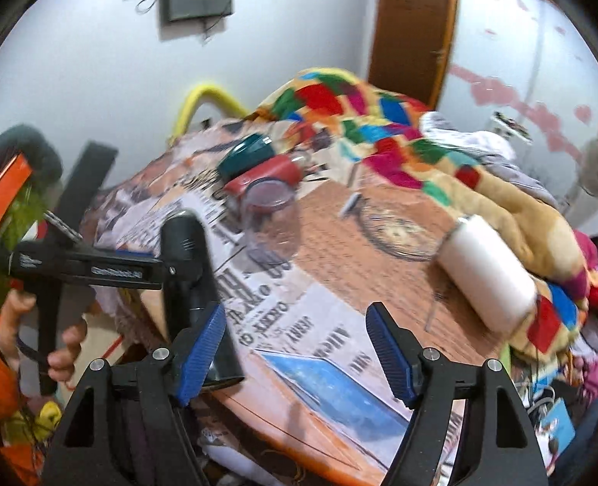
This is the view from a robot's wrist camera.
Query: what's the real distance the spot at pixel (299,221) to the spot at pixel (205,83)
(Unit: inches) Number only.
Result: 52.1
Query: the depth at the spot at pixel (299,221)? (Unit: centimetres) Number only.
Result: 27.4
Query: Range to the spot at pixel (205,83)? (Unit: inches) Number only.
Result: 42.5
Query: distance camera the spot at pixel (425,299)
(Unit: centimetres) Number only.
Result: 25.4
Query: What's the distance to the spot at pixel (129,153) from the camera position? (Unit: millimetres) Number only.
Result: 969
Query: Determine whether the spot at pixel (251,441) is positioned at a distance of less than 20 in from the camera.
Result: yes
